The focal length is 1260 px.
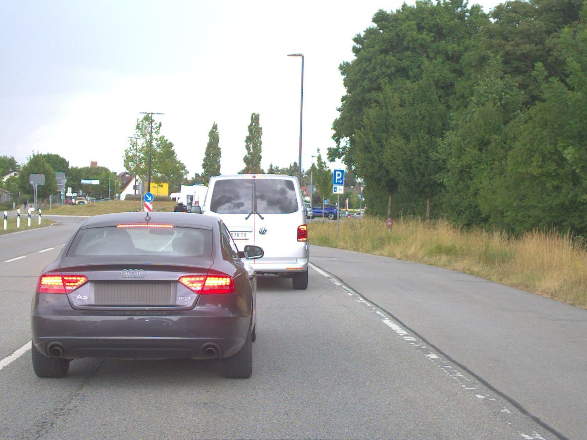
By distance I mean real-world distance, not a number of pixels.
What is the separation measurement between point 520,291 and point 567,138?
12.6m

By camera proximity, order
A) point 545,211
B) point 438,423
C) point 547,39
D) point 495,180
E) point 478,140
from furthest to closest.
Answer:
point 547,39 > point 478,140 > point 495,180 > point 545,211 > point 438,423

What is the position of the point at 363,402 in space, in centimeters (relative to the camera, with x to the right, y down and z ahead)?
(53, 138, 956)

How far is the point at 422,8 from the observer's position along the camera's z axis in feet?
247

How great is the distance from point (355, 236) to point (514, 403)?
1465 inches

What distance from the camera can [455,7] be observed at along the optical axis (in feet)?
245

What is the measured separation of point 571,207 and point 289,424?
2726cm

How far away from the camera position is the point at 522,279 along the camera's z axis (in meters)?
27.4

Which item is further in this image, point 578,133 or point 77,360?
point 578,133

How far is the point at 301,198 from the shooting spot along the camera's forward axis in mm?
20842

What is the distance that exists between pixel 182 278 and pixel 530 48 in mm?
46041

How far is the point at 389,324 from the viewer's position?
1572cm

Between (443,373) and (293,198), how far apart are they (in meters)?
9.88

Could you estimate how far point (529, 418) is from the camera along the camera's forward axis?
9086mm

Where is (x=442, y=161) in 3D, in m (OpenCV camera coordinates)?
(6.42, -2.52, 54.34)

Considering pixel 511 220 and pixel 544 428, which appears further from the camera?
pixel 511 220

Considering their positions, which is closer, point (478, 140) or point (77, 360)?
point (77, 360)

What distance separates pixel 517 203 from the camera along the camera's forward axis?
3680 cm

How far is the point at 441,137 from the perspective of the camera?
54.8 metres

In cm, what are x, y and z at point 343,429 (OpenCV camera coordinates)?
(33, 139, 842)

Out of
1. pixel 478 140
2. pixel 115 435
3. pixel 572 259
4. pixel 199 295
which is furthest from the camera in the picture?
pixel 478 140

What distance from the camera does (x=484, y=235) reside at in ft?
132

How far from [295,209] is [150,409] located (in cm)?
1172
